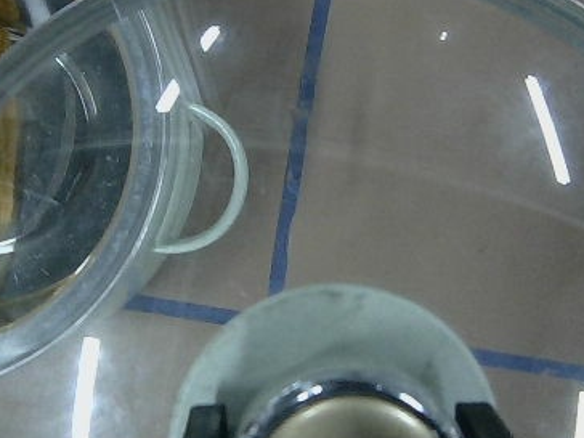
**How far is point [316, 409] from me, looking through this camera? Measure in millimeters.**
Somewhere near 136 mm.

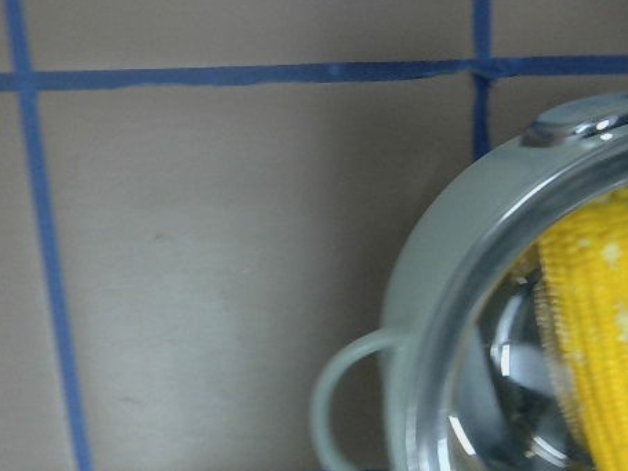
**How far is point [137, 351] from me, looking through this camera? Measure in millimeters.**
Somewhere near 391 mm.

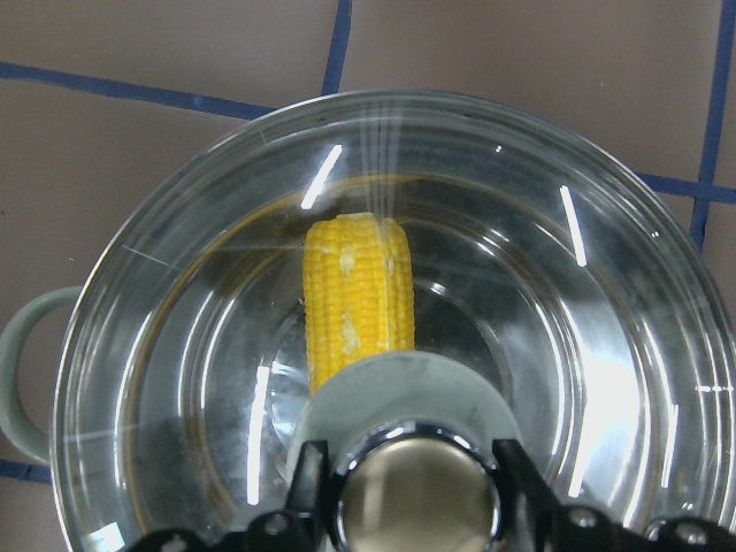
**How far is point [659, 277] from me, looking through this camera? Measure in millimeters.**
Somewhere near 200 mm.

